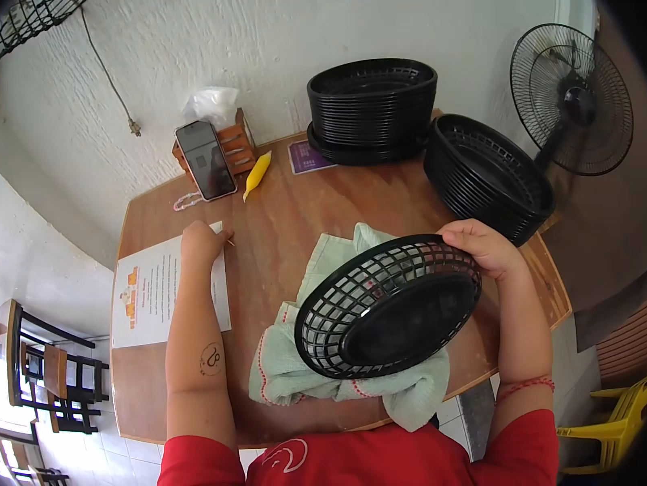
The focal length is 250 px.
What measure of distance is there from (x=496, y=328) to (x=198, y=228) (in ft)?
1.595

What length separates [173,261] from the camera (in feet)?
1.350

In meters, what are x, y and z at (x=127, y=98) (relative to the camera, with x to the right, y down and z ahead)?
(-0.382, -0.293, 0.312)

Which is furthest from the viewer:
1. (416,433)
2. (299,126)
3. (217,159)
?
(299,126)

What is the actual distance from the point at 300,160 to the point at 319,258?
0.750 ft

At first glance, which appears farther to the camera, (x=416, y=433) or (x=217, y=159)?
(x=217, y=159)

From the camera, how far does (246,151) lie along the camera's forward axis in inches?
17.91

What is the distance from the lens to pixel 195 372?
0.807 ft

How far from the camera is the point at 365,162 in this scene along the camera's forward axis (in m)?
0.467

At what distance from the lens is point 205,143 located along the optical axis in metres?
0.400

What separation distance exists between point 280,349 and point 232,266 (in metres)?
0.175

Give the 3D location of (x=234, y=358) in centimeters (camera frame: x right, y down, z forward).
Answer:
(-12.8, 16.9, 31.6)

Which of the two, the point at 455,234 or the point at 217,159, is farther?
the point at 217,159

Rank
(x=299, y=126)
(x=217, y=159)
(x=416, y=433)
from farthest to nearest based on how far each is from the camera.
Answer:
(x=299, y=126) → (x=217, y=159) → (x=416, y=433)

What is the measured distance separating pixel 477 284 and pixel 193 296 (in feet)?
1.139

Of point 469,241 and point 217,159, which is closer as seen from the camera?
point 469,241

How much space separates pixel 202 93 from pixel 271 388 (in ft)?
1.562

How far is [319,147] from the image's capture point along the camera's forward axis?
0.467 metres

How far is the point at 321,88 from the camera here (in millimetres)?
393

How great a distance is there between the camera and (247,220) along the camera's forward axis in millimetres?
436

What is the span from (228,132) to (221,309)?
31.9 centimetres

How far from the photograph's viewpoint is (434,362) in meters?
0.236

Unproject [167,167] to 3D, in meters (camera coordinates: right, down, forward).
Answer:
(-0.379, -0.190, 0.502)
